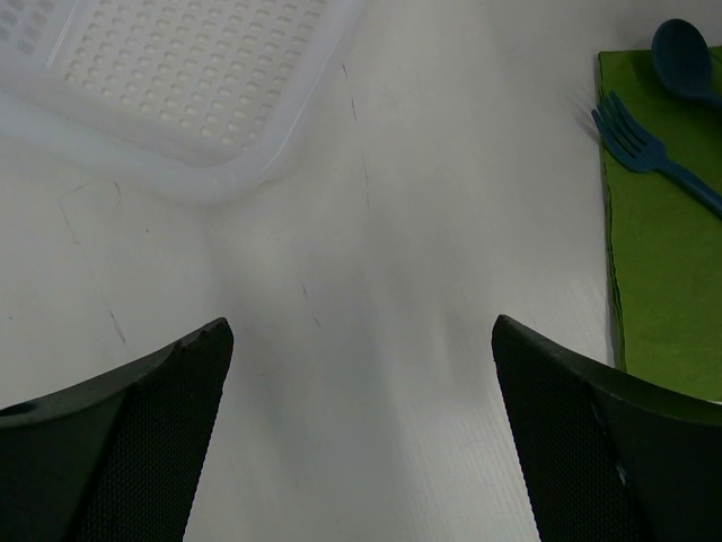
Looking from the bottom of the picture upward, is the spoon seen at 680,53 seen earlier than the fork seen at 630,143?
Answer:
no
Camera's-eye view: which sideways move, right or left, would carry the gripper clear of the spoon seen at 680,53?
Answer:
left
